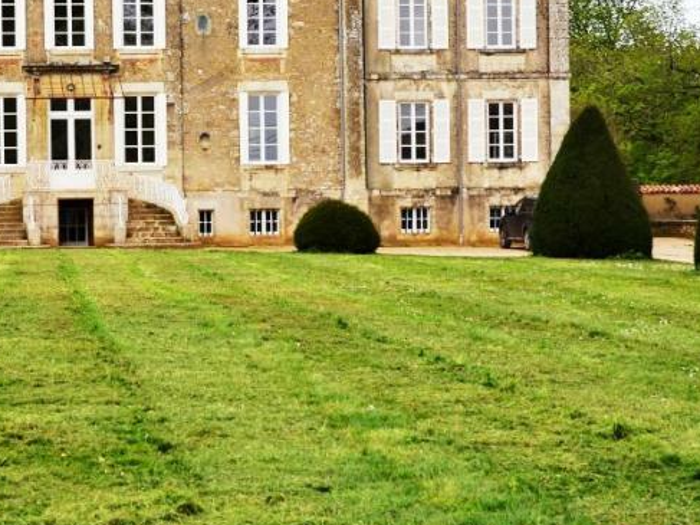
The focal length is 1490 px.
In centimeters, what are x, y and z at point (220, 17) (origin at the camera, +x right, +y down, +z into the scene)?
(-297, -563, 3411)

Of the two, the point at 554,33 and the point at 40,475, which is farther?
the point at 554,33

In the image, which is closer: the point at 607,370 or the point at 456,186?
the point at 607,370

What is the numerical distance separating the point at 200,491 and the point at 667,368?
5294mm

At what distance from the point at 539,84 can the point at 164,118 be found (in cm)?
902

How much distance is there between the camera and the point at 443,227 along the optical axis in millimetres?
35697

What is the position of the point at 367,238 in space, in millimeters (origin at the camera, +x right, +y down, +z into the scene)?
(315, -469, 28556)

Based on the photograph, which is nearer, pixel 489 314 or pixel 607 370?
pixel 607 370

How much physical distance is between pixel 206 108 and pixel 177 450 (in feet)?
88.0

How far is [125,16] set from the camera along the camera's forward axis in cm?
3378

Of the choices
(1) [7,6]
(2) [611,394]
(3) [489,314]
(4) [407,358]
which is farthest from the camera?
(1) [7,6]

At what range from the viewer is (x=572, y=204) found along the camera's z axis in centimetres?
2550

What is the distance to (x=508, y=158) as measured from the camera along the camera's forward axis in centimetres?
3607

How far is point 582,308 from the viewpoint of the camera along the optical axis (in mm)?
16166

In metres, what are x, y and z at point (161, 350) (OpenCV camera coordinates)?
(-1.53, 0.71, 12.10)

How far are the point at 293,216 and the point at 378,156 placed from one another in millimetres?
2580

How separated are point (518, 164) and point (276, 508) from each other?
29954 mm

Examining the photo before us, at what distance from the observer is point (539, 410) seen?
30.4 feet

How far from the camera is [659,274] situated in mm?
21030

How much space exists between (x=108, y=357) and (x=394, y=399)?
2892mm

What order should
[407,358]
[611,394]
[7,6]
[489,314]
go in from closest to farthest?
[611,394] → [407,358] → [489,314] → [7,6]

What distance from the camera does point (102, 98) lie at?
33.4 m

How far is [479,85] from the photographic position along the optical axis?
35.7m
